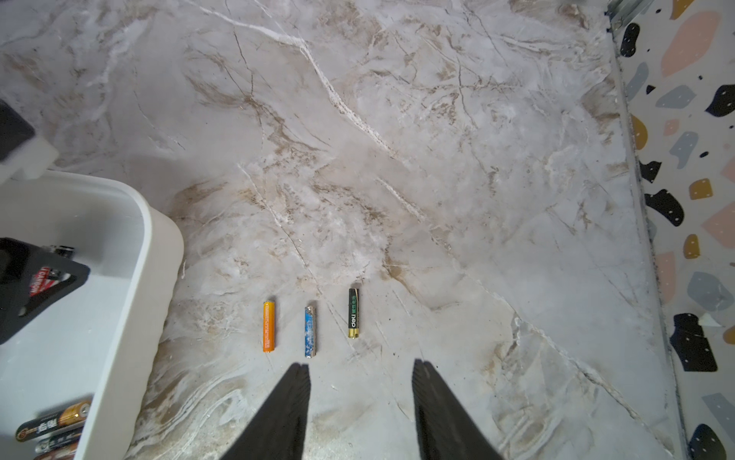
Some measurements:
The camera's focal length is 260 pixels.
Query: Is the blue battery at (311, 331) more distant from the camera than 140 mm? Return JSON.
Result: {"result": true}
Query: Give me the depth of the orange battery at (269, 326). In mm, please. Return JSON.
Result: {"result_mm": 245}
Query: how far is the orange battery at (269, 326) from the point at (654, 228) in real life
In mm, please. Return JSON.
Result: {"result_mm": 483}
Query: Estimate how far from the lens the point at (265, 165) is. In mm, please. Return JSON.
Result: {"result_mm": 293}
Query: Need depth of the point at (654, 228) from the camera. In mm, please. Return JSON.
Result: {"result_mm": 333}
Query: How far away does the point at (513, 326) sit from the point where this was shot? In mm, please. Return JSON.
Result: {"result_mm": 260}
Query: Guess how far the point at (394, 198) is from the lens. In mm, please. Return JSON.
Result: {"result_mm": 288}
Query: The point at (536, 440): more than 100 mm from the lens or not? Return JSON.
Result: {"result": true}
